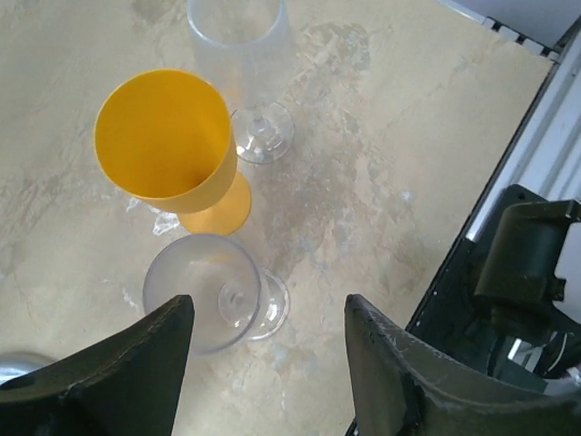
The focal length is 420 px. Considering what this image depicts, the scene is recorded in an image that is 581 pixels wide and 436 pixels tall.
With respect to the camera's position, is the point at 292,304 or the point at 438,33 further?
the point at 438,33

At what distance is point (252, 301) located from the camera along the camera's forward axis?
38.6 centimetres

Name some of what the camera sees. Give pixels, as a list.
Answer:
- short clear wine glass [206, 293]

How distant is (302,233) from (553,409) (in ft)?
1.194

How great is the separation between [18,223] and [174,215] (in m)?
0.156

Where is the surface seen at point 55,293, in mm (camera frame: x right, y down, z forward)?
(-224, 72, 394)

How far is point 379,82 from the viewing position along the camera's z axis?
43.7cm

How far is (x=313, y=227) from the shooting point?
0.403m

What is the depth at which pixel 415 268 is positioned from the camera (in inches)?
15.45

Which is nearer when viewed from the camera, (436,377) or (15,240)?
(436,377)

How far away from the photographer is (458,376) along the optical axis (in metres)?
0.076

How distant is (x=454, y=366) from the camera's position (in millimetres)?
83

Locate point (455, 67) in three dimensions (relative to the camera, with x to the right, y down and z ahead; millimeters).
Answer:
(173, -157, 440)

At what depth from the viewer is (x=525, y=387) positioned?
0.358 meters

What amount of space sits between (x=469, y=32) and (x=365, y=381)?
45.2 centimetres

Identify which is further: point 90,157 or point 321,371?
point 90,157

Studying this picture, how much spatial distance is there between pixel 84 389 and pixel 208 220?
0.316 m

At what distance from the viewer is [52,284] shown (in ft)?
1.298
